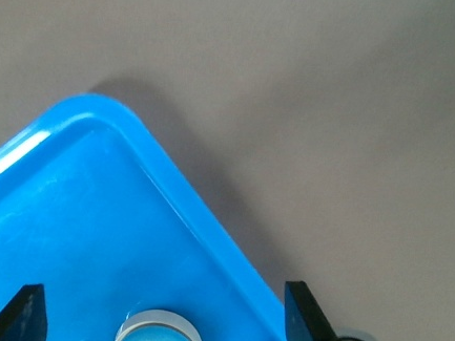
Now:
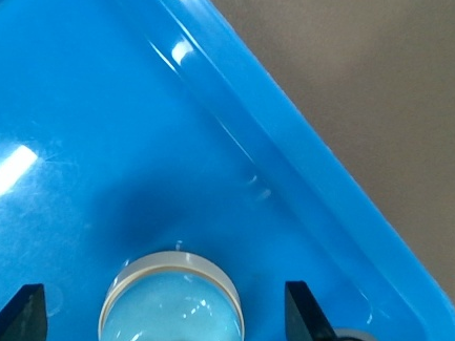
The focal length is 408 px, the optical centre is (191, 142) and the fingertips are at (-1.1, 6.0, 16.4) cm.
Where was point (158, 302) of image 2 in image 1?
out of view
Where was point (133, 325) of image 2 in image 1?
out of view
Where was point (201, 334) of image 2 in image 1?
out of view
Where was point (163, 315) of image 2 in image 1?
out of view
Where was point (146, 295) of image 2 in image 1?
[141, 339]
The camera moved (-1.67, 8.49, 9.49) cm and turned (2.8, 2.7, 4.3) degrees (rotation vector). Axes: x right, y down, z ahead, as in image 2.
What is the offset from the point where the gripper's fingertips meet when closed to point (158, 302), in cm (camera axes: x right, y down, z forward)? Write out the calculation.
Match in image 1: out of view, so can't triangulate
Depth by eye ~ 16.1 cm
Right of the camera = (x - centre x) * depth / focal length = (158 - 191) * 16.1 / 408 = -1.3 cm
Down from the camera = (y - centre y) * depth / focal length = (302 - 142) * 16.1 / 408 = 6.3 cm
From the fingertips = (right, down, depth) - fingertips = (-1.3, 6.3, 16.1) - (-1.1, 6.0, 16.4) = (-0.2, 0.3, -0.3) cm
If I closed now, would that point be between the fingertips? yes
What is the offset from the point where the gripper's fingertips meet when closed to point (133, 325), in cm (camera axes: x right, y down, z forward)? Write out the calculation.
Match in image 1: out of view, so can't triangulate
Depth by eye ~ 15.9 cm
Right of the camera = (x - centre x) * depth / focal length = (133 - 191) * 15.9 / 408 = -2.3 cm
Down from the camera = (y - centre y) * depth / focal length = (325 - 142) * 15.9 / 408 = 7.1 cm
From the fingertips = (right, down, depth) - fingertips = (-2.3, 7.1, 15.9) - (-1.1, 6.0, 16.4) = (-1.2, 1.1, -0.5) cm
If I closed now, would that point be between the fingertips? maybe
